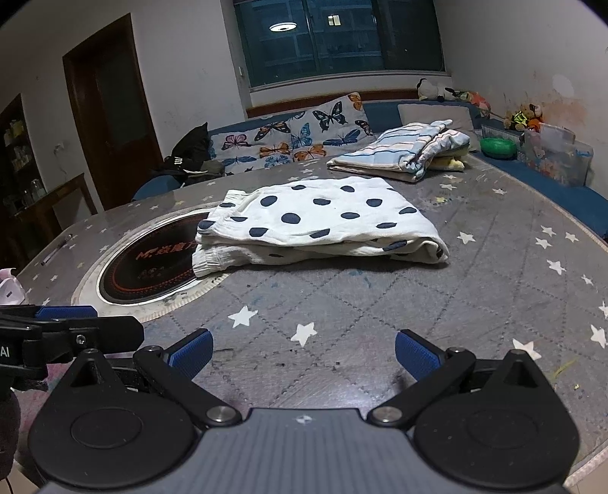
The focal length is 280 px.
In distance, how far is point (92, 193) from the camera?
7.213 ft

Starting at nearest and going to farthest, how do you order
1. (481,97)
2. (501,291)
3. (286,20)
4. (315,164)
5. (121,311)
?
1. (501,291)
2. (121,311)
3. (315,164)
4. (481,97)
5. (286,20)

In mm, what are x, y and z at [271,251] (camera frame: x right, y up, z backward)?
(-32, 11, -279)

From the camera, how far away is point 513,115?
4.598 ft

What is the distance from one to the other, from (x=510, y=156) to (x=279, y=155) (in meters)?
1.572

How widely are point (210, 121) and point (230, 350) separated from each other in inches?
87.81

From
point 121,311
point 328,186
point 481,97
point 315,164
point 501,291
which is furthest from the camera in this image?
point 481,97

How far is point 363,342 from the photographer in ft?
0.619

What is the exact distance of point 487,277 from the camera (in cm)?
21.5

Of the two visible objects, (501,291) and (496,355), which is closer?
(496,355)

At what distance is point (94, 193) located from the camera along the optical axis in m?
2.198

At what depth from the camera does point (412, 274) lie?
0.239 m

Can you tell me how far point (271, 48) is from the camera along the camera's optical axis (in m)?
2.185

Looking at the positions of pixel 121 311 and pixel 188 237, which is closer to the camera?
pixel 121 311

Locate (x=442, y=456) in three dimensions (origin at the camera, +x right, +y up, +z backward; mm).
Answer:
(26, -36, -38)

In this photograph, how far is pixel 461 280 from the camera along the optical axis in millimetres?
220

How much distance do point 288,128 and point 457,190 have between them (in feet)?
5.538

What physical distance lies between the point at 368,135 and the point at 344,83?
861mm

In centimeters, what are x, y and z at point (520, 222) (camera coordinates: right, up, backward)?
(27.2, 5.1, -27.7)

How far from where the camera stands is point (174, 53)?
1.599 metres

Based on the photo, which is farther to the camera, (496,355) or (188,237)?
(188,237)

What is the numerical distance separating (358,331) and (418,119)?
206.0 cm

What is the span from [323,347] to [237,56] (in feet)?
8.377
